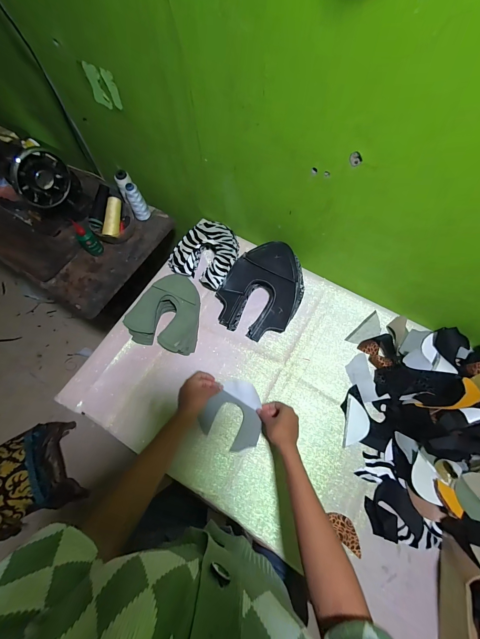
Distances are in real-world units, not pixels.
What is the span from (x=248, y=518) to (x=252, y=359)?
0.327 metres

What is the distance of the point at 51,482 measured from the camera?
104.0 cm

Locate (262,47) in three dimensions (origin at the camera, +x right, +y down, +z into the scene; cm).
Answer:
(3.3, -38.8, 38.6)

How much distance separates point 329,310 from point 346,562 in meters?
0.506

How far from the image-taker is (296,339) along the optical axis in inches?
26.85

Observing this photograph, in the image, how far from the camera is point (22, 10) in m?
0.575

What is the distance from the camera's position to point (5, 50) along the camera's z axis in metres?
0.708

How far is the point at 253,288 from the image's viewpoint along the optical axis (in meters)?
0.731

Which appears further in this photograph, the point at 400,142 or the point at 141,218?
the point at 141,218

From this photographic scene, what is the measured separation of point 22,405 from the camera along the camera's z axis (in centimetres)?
148.2

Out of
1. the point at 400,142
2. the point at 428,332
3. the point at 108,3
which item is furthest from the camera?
the point at 428,332

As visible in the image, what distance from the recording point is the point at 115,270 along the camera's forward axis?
767mm

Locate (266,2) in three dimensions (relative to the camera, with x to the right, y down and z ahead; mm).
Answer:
(34, -403, 345)

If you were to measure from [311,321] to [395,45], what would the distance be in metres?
0.502

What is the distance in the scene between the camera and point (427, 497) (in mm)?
518

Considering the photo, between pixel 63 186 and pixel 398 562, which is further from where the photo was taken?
pixel 63 186

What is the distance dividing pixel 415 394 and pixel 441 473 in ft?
0.513

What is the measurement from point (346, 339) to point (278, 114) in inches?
19.51

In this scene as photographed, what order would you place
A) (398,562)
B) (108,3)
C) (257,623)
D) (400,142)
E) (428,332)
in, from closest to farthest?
1. (257,623)
2. (400,142)
3. (108,3)
4. (398,562)
5. (428,332)

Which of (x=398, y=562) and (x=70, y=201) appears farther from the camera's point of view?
(x=70, y=201)

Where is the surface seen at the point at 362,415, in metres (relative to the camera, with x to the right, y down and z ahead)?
(0.271, 0.214, 0.602)

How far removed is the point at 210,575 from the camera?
0.250 metres

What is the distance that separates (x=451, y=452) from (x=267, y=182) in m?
0.625
